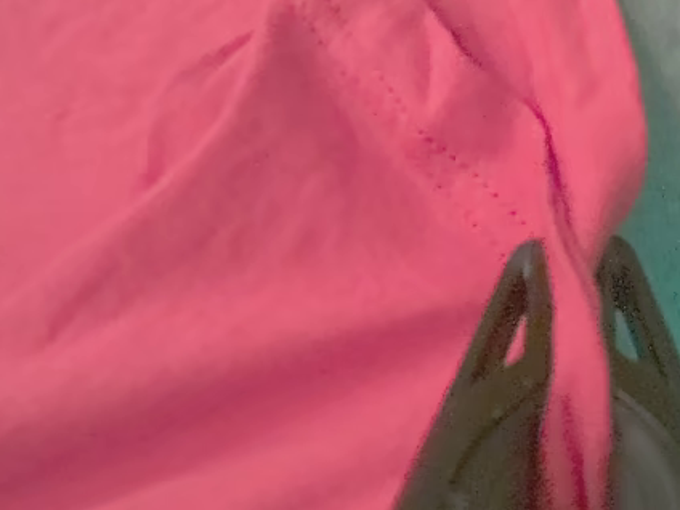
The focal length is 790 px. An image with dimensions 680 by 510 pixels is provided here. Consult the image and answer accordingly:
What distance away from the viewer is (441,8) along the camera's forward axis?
0.482 ft

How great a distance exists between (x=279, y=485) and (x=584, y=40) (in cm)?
8.5

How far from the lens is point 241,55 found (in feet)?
0.557

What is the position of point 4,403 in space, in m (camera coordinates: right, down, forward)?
(-0.056, 0.025, 0.157)

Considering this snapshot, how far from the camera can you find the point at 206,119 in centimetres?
16.6

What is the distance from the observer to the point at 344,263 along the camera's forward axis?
139mm

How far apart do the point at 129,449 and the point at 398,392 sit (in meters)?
0.051

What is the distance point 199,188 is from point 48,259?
43 mm

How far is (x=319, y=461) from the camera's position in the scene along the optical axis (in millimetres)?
129

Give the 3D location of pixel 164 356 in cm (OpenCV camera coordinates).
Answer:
(-2.8, 1.7, 14.6)

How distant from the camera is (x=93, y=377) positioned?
15.1cm

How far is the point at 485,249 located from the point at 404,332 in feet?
0.059

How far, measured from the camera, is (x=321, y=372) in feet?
0.443

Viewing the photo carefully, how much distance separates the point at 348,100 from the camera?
145 millimetres

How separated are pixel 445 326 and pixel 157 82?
0.305ft

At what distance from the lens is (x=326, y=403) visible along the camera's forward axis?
135mm

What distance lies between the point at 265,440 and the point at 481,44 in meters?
0.077

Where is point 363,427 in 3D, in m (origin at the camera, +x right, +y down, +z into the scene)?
(0.004, 0.026, 0.127)
